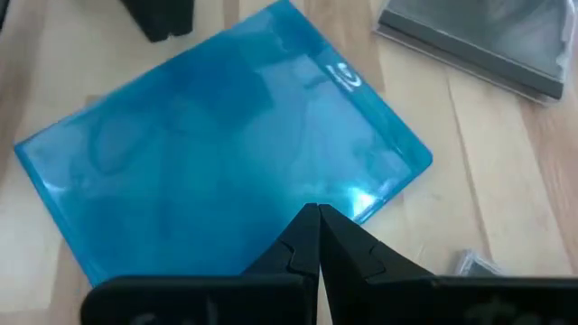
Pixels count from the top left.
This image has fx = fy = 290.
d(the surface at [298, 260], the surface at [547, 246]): 7 inches
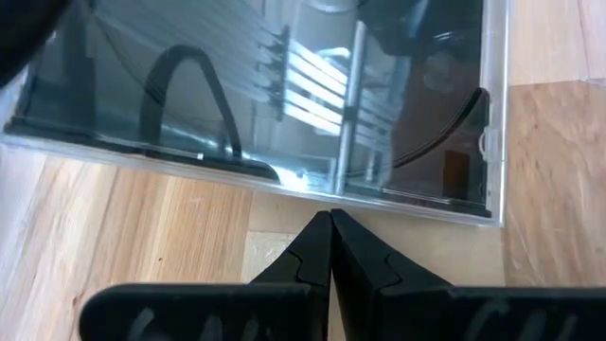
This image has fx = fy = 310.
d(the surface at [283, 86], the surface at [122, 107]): 3 inches
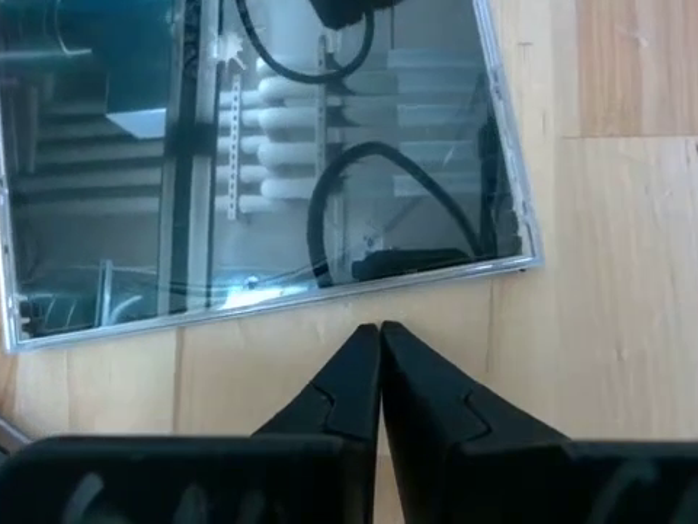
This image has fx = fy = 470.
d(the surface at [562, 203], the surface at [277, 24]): 3 inches
